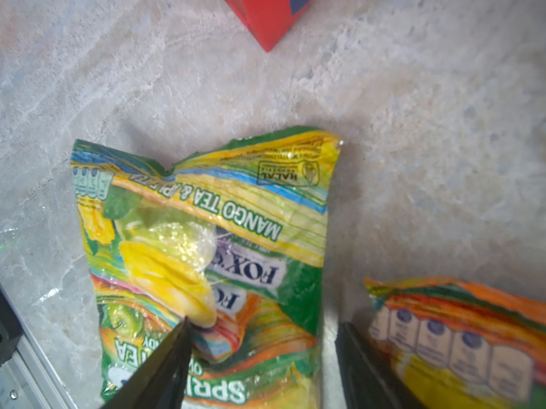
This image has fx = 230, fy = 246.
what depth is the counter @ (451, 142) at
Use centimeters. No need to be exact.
8 cm
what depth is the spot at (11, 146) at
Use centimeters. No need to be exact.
18 cm
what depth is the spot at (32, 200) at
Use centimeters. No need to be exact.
18 cm
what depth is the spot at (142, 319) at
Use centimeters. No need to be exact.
9 cm
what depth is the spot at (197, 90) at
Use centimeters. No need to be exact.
11 cm
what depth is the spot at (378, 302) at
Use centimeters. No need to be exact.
8 cm
